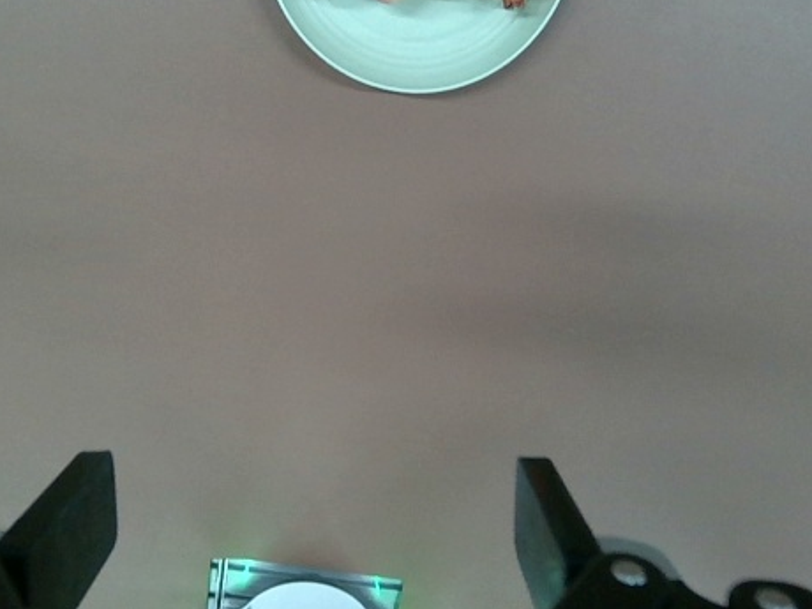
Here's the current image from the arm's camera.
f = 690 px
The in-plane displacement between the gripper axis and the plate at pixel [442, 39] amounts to 73 millimetres to the right and 158 millimetres up.
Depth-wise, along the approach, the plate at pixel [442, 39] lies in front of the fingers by 385 millimetres.
